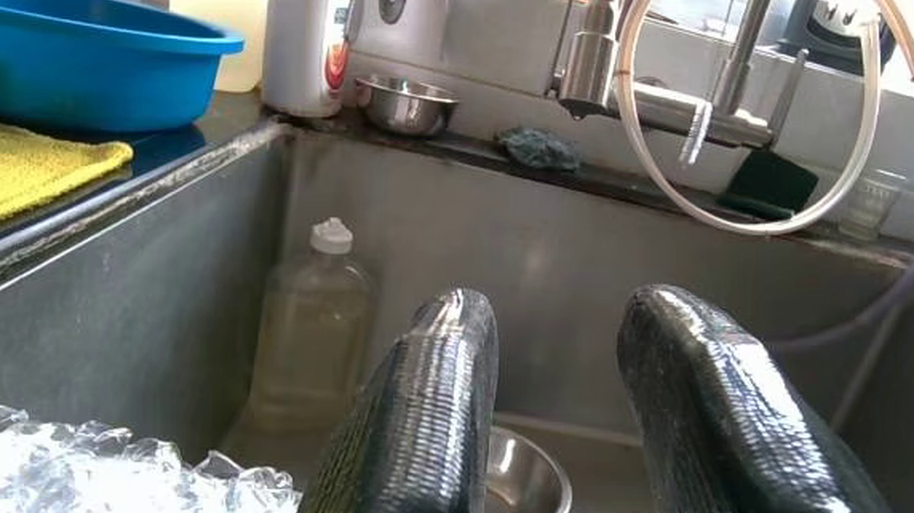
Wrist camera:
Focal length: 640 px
- Using a camera frame where z increases straight out from the lens, is the z value of the bottle at x=320, y=299 smaller than that of the faucet?
- no
- After rotating the image a quarter turn to the right, would the faucet sit below or above the bottle at x=320, y=299?
- below
- If an ultrasonic sensor beside the lens pinged both, which echo would return last: the faucet or the bottle at x=320, y=299?
- the bottle
- For an observer opposite the camera and looking at it, does the faucet appear to the left of the bottle at x=320, y=299?
- yes
- If a loop walks image rows from top to bottom, which of the faucet or the bottle at x=320, y=299 does it hit last?
- the bottle
